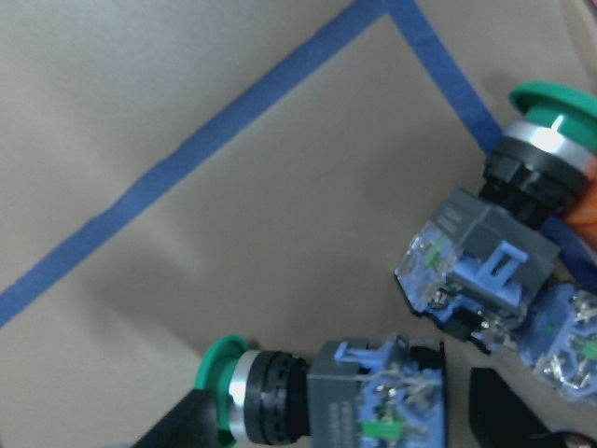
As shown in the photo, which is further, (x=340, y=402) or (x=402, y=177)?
(x=402, y=177)

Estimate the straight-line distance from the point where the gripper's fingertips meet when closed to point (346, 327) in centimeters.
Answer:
2.0

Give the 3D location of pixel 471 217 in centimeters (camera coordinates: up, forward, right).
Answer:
(0.2, 12.8, 5.0)

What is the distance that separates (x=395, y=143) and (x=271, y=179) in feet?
0.158

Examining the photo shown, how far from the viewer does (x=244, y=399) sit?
14.1 centimetres

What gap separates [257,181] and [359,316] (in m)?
0.066

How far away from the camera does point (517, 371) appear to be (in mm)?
172

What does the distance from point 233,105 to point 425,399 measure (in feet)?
0.387

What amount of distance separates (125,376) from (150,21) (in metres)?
0.135

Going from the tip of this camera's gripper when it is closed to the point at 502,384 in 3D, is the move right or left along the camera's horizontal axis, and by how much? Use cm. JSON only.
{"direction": "right", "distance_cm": 4.9}

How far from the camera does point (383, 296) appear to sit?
16.8 cm

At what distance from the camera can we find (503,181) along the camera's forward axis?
0.421ft

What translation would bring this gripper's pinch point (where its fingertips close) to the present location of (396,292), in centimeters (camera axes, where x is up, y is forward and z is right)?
(3.2, 0.7, 2.5)

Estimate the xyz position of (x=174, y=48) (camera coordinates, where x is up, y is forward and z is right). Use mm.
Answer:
(63, 155, -46)

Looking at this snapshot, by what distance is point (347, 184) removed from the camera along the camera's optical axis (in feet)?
0.532

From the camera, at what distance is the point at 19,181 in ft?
0.528

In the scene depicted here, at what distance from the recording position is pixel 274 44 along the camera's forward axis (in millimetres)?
155

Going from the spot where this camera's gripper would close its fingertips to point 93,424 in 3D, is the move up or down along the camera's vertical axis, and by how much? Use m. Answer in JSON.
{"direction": "down", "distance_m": 0.023}

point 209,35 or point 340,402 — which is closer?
point 340,402

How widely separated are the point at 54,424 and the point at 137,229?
3.47 inches

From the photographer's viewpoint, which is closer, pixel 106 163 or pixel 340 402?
pixel 340 402

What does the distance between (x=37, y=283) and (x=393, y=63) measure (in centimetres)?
15.8

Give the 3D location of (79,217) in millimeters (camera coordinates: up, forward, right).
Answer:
(2, 163, -84)

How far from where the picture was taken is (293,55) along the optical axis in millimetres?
156

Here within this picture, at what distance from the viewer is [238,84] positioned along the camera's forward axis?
0.157 meters
